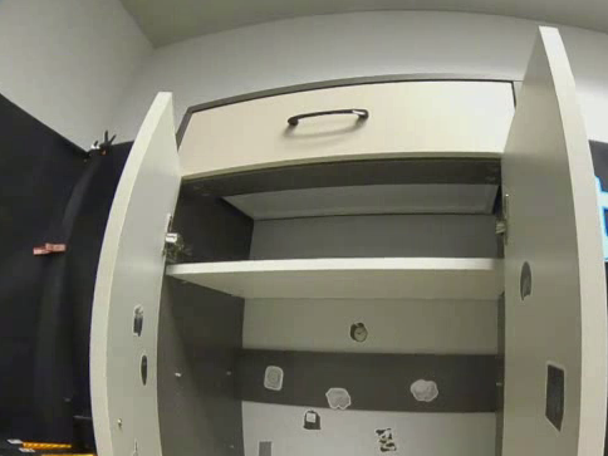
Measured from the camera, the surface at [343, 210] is 0.355 m away.
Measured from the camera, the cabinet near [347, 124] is 0.253 m away.
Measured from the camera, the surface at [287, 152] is 0.258 m away.
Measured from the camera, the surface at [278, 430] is 0.318 m away.
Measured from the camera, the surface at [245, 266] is 0.248 m away.
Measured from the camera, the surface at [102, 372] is 0.174 m away.
